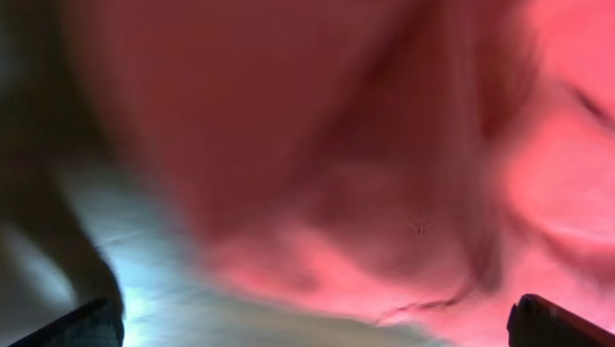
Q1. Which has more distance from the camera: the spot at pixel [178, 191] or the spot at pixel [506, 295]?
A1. The spot at pixel [506, 295] sits farther back.

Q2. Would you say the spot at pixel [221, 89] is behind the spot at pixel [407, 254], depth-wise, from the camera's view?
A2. No.

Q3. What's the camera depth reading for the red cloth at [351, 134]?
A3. Around 10.9 cm.

